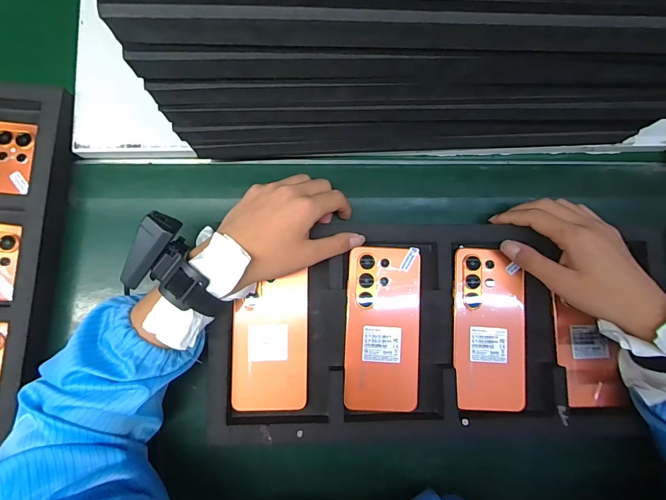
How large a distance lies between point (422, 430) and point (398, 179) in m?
0.274

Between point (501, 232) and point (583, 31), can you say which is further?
point (501, 232)

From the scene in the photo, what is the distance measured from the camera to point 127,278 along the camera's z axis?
32.5 cm

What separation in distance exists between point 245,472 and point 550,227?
408mm

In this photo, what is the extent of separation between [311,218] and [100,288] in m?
0.249

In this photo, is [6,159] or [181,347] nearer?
[181,347]

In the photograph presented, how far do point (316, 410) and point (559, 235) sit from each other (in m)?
0.295

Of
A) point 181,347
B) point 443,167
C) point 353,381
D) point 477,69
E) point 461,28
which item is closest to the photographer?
point 461,28

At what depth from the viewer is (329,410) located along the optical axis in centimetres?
35.9

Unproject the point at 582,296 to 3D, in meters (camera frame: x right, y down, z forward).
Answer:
(0.237, 0.044, 0.337)

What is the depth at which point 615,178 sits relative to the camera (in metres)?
0.425

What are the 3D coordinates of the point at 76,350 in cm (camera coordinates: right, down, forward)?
(-20.8, 8.1, 28.9)

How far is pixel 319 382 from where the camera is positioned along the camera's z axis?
14.65 inches

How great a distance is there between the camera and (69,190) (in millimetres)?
394

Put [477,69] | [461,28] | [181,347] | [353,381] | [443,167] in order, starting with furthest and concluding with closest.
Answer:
1. [443,167]
2. [353,381]
3. [181,347]
4. [477,69]
5. [461,28]

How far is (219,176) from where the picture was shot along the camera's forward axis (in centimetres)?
40.5

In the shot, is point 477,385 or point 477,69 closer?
point 477,69

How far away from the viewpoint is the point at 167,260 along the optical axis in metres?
0.320

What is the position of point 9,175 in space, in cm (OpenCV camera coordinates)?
(-34.0, -7.8, 37.4)

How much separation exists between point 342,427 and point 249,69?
1.086 ft

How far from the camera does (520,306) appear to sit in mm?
387

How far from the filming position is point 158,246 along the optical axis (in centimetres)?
31.5

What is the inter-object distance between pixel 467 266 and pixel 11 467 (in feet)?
1.433
